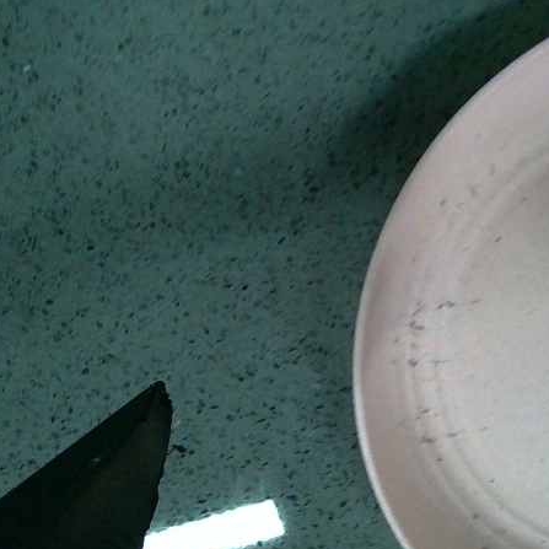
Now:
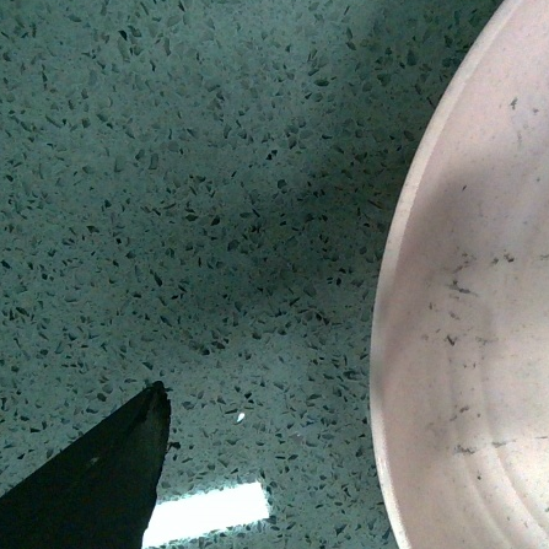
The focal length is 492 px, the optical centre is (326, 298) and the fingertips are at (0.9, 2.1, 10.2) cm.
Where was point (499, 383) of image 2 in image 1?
[449, 391]
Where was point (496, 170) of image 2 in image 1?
[436, 245]
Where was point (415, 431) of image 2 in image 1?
[391, 427]
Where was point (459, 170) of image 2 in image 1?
[409, 249]
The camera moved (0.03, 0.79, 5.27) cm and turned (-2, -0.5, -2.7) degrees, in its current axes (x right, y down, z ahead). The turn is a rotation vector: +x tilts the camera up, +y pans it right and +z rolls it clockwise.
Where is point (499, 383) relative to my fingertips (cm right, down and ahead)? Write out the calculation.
In image 1: (449, 391)
Lens distortion: small
With the camera's turn undone = (449, 391) rotated by (2, 0.5, 2.7) degrees = (449, 379)
Shift in x = 449 - 499 = -50 px
Pixels from centre = 449 - 326 = 123 px
Depth = (focal length × move right - pixels from centre × move ahead) / shift = (492 × 0.03 - 123 × 5.27) / (-50) = (14.76 - 648.21) / (-50) = -633.45 / (-50) = 12.7 cm
Right of the camera = (x - centre x) × depth / focal length = (499 - 326) × 12.7 / 492 = 4.5 cm
Down from the camera = (y - centre y) × depth / focal length = (383 - 298) × 12.7 / 492 = 2.2 cm
From the fingertips = (right, down, depth) - fingertips = (4.5, 2.2, 12.7) - (0.9, 2.1, 10.2) = (3.6, 0.1, 2.5) cm
Is that point where the fingertips would close? no
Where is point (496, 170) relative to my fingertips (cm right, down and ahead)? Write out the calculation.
In image 1: (436, 245)
Lens distortion: small
With the camera's turn undone = (436, 245) rotated by (2, 0.5, 2.7) degrees = (444, 233)
Shift in y = 233 - 170 = 63 px
Pixels from centre = 233 - 298 = -65 px
Depth = (focal length × move down - pixels from centre × move ahead) / shift = (492 × 0.79 - (-65) × 5.27) / 63 = (388.68 - (-342.55)) / 63 = 731.23 / 63 = 11.6 cm
Right of the camera = (x - centre x) × depth / focal length = (496 - 326) × 11.6 / 492 = 4.0 cm
Down from the camera = (y - centre y) × depth / focal length = (170 - 298) × 11.6 / 492 = -3.0 cm
From the fingertips = (right, down, depth) - fingertips = (4.0, -3.0, 11.6) - (0.9, 2.1, 10.2) = (3.1, -5.1, 1.4) cm
Is that point where the fingertips would close? no
